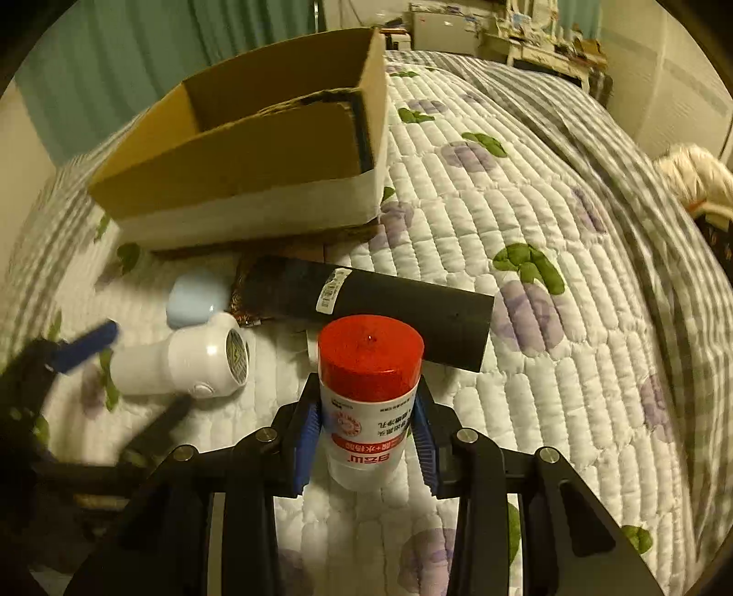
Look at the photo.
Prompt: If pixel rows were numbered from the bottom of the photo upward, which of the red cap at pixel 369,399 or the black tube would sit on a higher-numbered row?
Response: the black tube

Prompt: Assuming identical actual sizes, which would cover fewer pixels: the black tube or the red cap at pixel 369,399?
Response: the black tube

